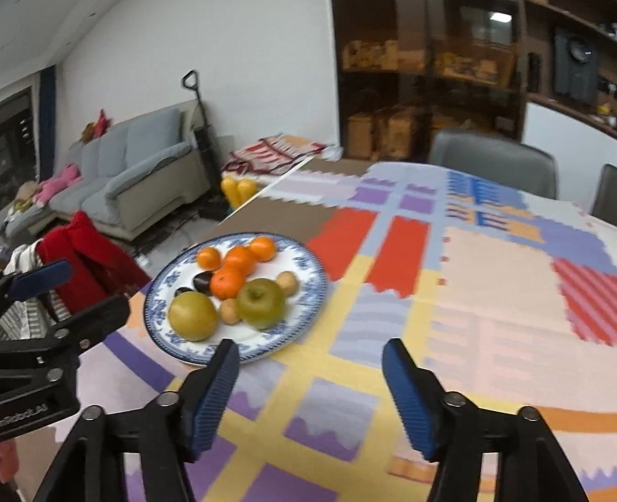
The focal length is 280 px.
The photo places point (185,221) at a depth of 2.04 metres.
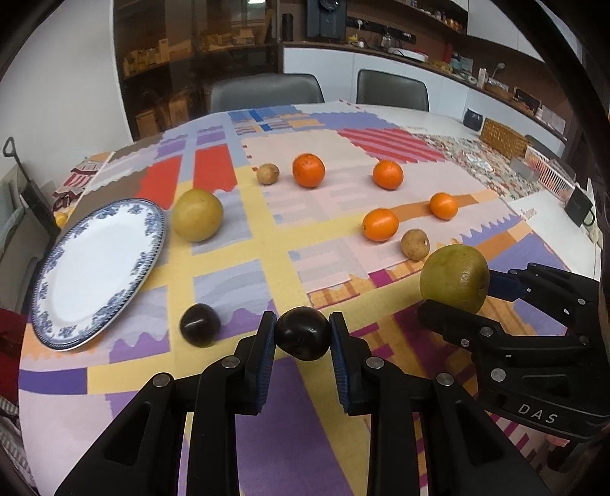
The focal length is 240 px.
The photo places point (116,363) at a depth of 0.13 metres.
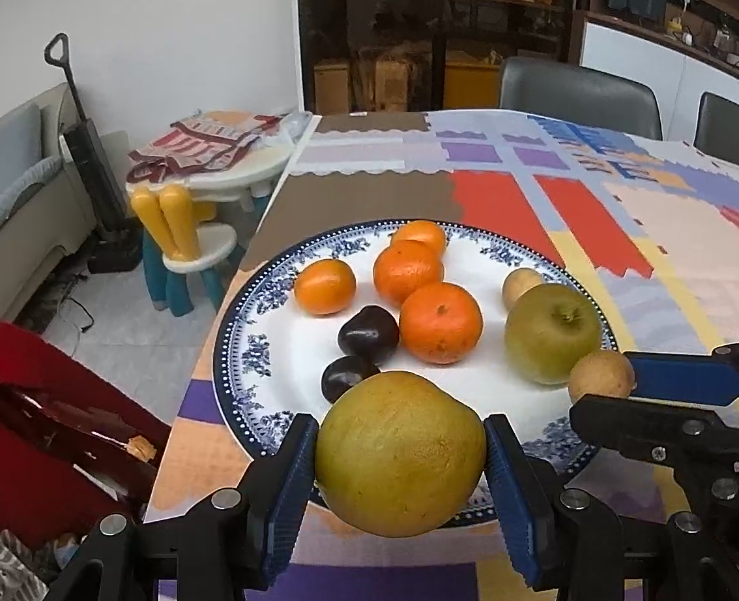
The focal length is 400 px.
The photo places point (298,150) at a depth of 0.46 metres.
